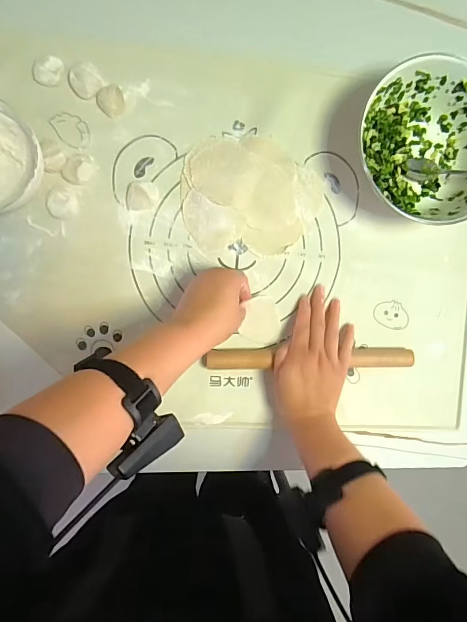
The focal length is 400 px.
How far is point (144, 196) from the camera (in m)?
0.511
